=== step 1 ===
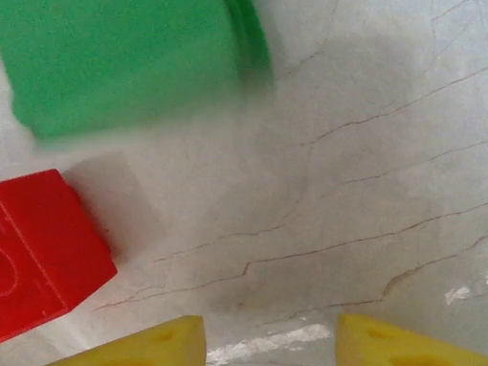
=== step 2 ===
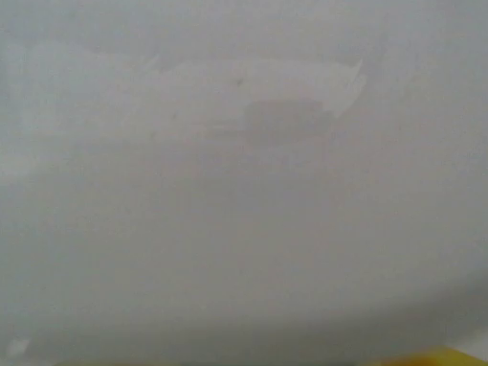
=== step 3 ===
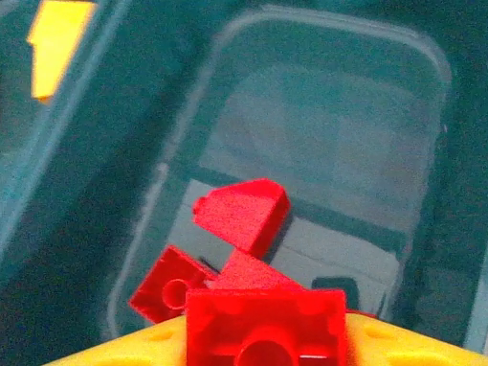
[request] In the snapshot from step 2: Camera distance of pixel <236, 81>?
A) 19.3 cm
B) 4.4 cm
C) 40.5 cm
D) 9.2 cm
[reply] D
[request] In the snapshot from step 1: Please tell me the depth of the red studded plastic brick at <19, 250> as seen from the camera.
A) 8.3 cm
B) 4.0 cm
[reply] A
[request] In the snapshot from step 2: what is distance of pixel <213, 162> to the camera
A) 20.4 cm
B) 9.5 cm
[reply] B
